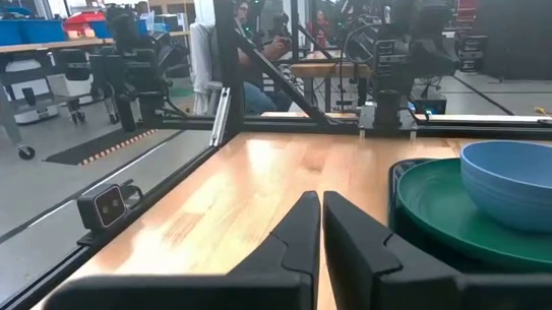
**Question:** At what distance from the camera does the point at (397, 239) appear? I need it in centimetres.
**Answer:** ~7.0 centimeters.

**Question:** What's farther from the viewpoint: the point at (273, 195) or the point at (348, 296)?
**Answer:** The point at (273, 195).

**Question:** From the camera, how far is the point at (378, 163)? I need it in centimetres.
**Answer:** ~59.2 centimeters.

**Question:** Estimate the camera's range to the point at (117, 263). I need it in centimetres.
**Answer:** ~37.3 centimeters.

**Question:** Identify the one closer to the camera: the point at (364, 207) or the point at (46, 282).
**Answer:** The point at (46, 282).

